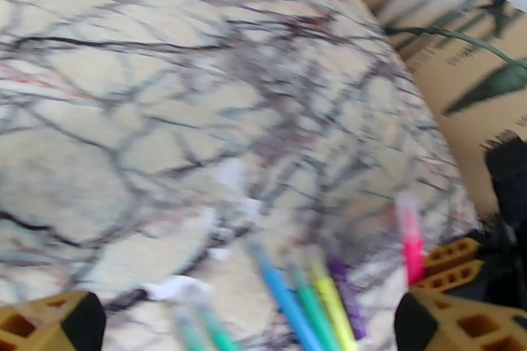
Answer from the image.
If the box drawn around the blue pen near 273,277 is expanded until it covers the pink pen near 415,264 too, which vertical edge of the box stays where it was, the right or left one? left
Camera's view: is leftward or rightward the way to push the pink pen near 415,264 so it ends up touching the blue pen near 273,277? leftward
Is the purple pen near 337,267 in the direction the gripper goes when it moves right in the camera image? yes
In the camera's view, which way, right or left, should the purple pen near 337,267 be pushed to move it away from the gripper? right
